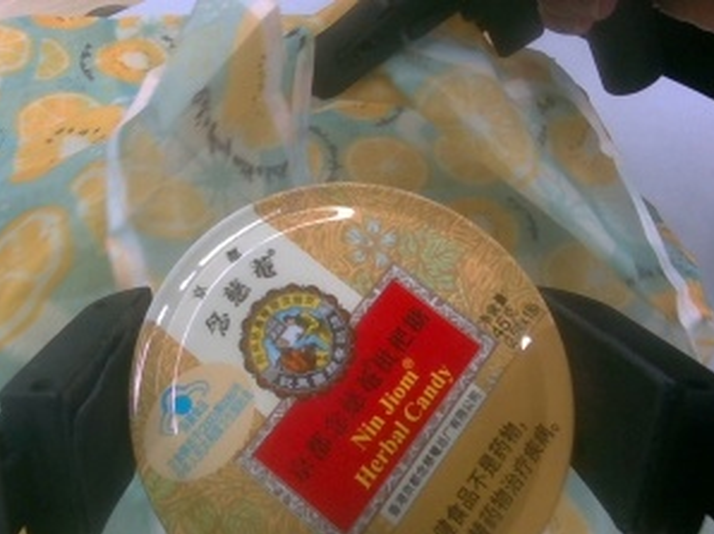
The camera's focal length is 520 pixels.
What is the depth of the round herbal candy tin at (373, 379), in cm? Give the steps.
True size ≈ 5.8 cm
Endpoints: (135, 379), (569, 379)
Apparent size = 569 - 135 = 434 px
Distance from the camera = focal length · true size / apparent size = 520 · 5.8 / 434 = 6.9 cm
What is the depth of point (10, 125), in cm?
29.7
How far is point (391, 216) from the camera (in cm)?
7.2
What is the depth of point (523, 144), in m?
0.191
